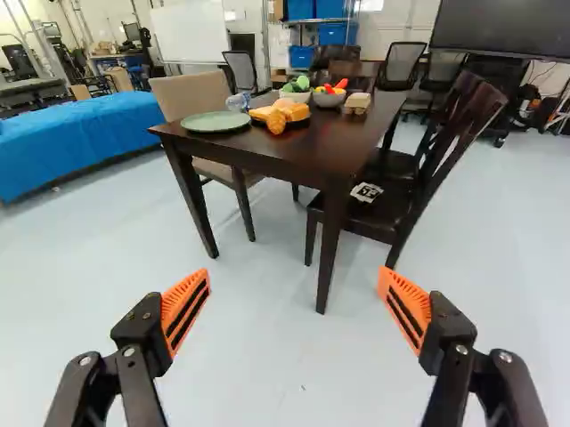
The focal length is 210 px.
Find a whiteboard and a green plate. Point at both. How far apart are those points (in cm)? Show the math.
Whiteboard: pixel (191, 33), depth ≈ 390.4 cm
Green plate: pixel (216, 120), depth ≈ 83.4 cm
Gap in the image plane ≈ 349.2 cm
Depth gap = 390.4 − 83.4 = 307.0 cm
Total distance = √(gap in the image plane² + depth gap²) = √(349.2² + 307.0²) = 465.0 cm
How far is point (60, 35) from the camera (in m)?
4.599
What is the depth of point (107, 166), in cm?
215.8
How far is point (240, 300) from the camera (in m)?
1.033
